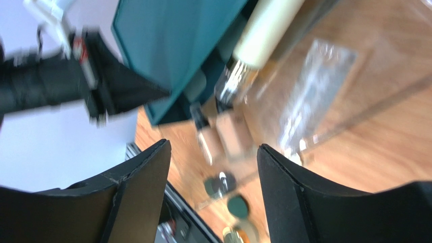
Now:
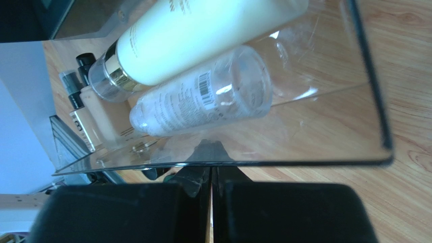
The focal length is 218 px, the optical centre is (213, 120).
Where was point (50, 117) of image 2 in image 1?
[127, 144]
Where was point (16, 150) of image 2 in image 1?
[98, 168]
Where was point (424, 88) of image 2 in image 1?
out of view
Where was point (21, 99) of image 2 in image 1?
[113, 128]
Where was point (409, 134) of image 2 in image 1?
out of view
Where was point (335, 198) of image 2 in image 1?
on the gripper
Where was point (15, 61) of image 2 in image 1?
hidden
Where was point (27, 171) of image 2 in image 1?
hidden
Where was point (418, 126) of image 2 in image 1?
out of view
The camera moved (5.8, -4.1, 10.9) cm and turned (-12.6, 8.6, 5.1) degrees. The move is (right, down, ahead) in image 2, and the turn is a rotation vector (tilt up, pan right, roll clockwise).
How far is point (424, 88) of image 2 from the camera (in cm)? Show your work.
In image 1: out of view, so can't triangulate
Depth: about 15.2 cm
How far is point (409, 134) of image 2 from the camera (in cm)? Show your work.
In image 1: out of view, so can't triangulate
Depth: about 16.6 cm
